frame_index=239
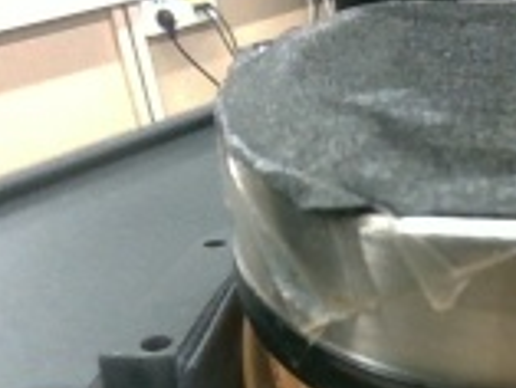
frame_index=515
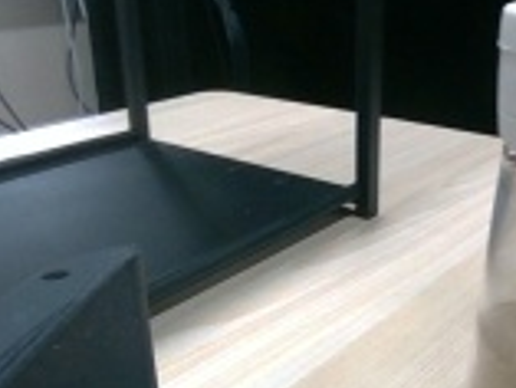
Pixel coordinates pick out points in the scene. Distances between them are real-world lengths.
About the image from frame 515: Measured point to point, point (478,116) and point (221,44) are 0.595 m apart.
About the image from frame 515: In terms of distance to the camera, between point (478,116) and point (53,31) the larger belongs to point (53,31).
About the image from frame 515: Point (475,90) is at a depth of 1.168 m.
